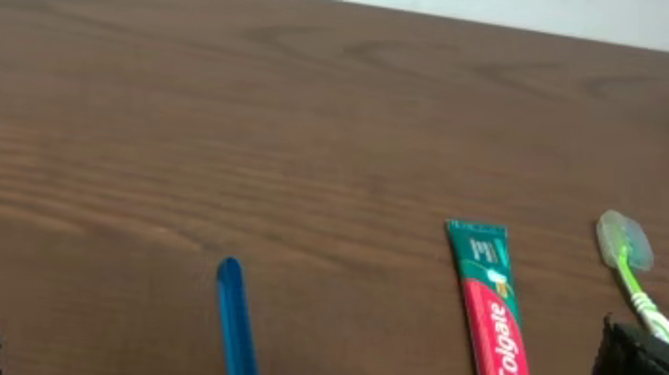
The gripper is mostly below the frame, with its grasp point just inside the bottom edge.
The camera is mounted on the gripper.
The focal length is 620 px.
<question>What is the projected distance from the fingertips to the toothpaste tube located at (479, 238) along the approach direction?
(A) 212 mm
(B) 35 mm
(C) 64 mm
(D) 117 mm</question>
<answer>A</answer>
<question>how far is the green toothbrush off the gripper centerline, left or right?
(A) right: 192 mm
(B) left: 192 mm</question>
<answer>A</answer>
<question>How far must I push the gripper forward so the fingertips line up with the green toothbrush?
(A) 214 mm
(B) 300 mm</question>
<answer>A</answer>
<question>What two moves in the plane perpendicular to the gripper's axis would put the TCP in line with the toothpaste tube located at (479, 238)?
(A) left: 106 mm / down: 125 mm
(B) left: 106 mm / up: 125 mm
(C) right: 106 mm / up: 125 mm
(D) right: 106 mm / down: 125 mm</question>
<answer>D</answer>
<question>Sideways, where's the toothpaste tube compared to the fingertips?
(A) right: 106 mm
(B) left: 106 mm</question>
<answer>A</answer>
